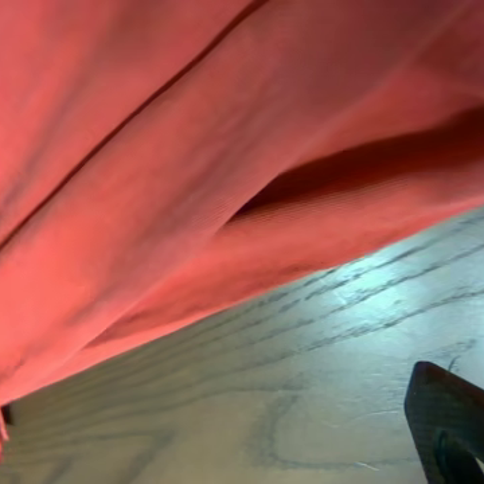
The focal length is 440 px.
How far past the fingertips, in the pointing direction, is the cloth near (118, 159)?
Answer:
Still 96 millimeters.
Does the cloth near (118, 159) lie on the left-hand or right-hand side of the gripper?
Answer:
The cloth near (118, 159)? left.
